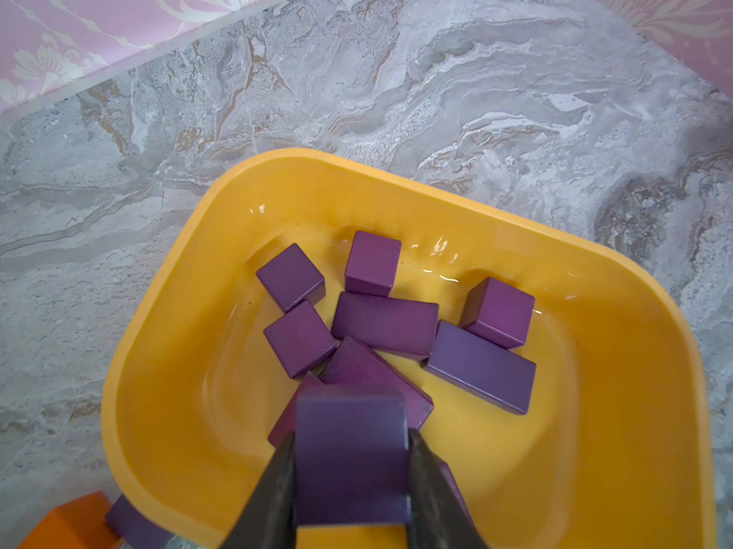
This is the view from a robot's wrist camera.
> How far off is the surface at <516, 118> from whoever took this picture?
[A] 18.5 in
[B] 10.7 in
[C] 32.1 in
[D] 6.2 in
[B]
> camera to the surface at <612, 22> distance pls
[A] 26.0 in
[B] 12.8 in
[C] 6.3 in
[B]
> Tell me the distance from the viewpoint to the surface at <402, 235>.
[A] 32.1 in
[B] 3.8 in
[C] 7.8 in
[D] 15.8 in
[C]
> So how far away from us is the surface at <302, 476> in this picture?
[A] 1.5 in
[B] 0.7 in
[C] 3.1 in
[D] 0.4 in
[C]
